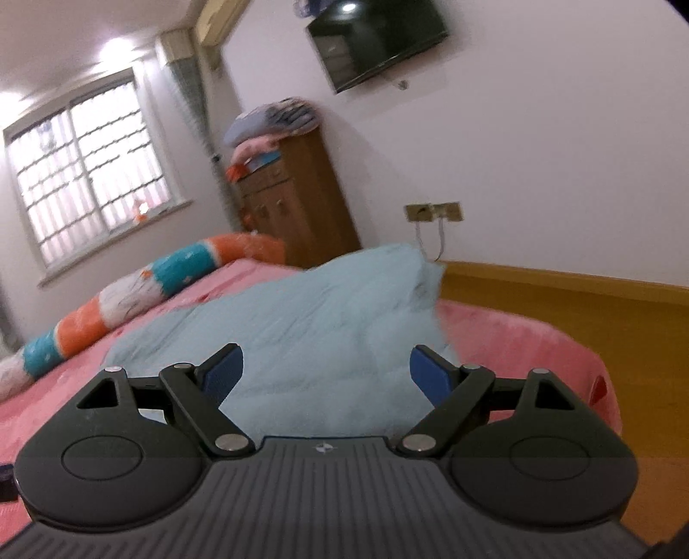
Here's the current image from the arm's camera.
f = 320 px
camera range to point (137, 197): 2.00 metres.
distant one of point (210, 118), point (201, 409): Point (210, 118).
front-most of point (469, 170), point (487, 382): Point (487, 382).
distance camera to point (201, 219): 2.13 metres.
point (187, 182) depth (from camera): 2.04 metres.
